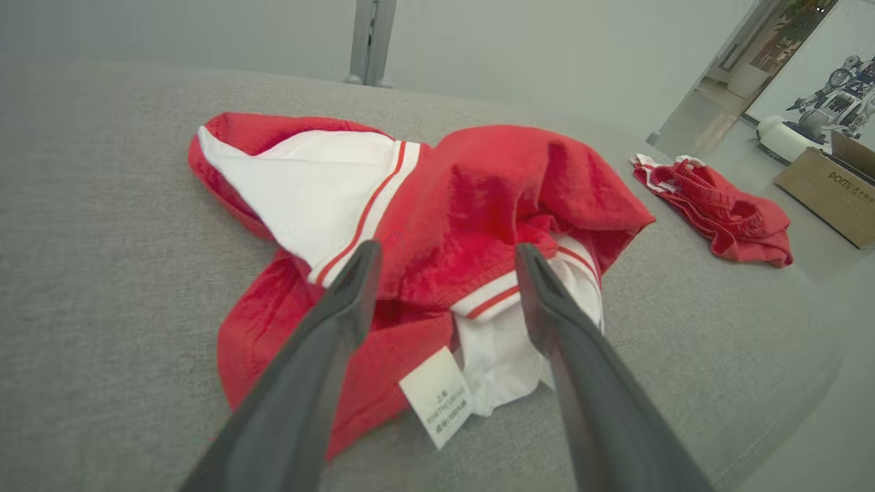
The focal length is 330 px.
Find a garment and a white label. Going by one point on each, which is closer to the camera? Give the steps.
Garment: at (478, 198), depth ≈ 16.4 cm
White label: at (438, 400), depth ≈ 13.9 cm
Depths: 13.9 < 16.4
Closer to the camera: white label
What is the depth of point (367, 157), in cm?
22.5
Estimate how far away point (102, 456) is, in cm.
11.5
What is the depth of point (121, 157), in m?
0.205
